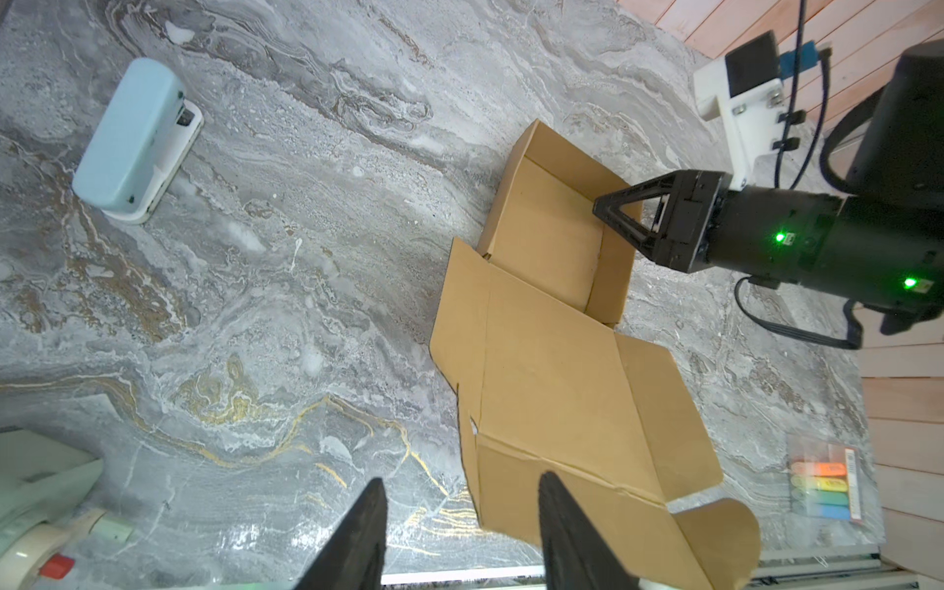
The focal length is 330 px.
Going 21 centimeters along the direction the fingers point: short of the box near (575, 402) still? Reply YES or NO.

NO

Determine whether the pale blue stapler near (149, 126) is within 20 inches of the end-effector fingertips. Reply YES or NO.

YES

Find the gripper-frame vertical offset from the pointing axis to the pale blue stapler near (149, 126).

Up by 8.7 centimeters

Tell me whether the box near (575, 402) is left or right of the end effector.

Right

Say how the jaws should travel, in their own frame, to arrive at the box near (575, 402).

Right by 8.0 centimeters, down by 8.0 centimeters, forward by 11.9 centimeters

